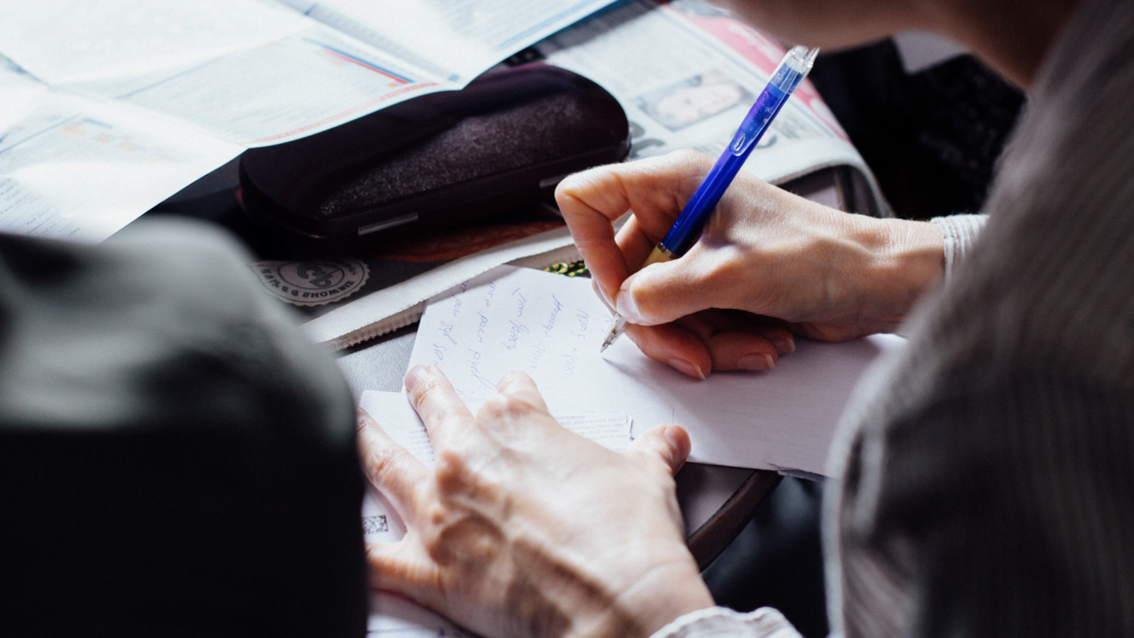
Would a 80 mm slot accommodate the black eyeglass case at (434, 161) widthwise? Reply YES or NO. YES
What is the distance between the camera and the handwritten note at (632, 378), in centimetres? Approximately 35.3 cm
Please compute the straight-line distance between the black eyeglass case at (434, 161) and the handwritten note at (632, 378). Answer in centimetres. Approximately 12.5 cm
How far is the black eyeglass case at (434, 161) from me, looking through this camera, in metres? Approximately 0.393 m
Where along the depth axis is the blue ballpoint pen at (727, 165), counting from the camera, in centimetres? Approximately 35.3 cm
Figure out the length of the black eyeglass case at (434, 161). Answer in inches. Approximately 6.4 in
